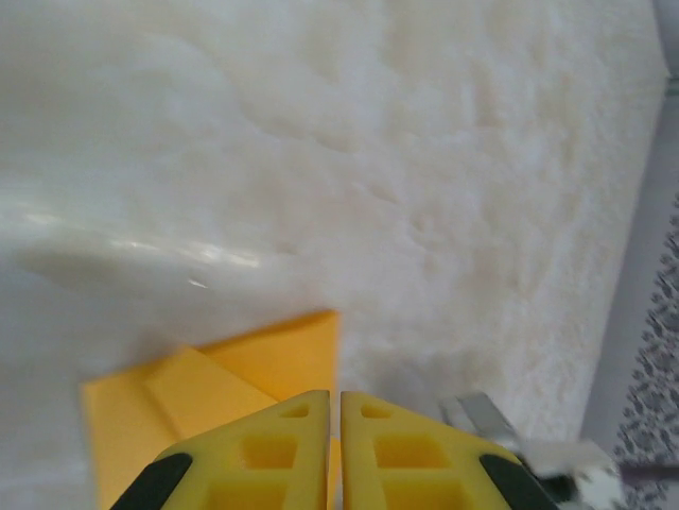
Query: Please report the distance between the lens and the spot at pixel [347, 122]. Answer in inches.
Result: 6.6 in
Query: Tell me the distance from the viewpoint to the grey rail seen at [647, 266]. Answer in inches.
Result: 24.6 in
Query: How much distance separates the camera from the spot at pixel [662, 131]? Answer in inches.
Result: 25.1 in
